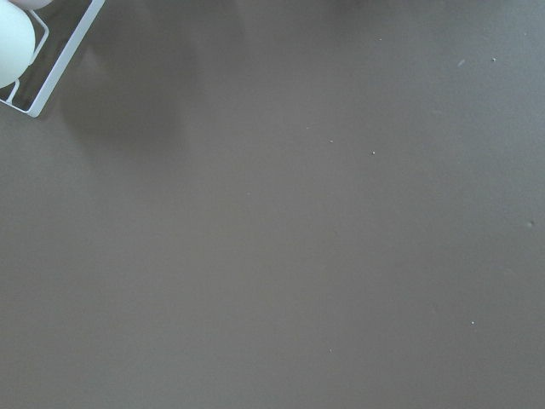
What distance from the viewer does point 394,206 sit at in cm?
37.4

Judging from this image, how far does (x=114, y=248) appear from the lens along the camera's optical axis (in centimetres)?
37.4

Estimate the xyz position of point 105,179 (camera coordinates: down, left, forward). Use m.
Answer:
(-0.026, 0.161, 0.380)

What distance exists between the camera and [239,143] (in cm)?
38.2

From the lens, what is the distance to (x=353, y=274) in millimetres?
369

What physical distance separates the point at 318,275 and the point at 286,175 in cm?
9.9

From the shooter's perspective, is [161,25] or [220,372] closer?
[220,372]

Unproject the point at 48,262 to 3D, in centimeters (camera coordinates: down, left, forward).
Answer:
(5.3, 21.2, 37.3)

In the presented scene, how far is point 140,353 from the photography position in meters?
0.365

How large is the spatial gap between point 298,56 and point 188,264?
0.748ft

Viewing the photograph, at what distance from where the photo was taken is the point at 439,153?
14.91 inches

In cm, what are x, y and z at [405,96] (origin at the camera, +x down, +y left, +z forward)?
(-10.7, -12.9, 38.5)

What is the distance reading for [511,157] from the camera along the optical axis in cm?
37.7

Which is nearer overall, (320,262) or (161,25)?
(320,262)

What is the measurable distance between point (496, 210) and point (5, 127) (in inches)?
18.90

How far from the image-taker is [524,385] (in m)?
0.357

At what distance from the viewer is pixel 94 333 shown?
367 mm

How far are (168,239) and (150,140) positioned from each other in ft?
0.320

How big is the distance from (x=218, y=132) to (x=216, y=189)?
0.183ft

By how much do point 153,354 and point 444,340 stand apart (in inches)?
10.49

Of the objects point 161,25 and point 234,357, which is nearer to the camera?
point 234,357
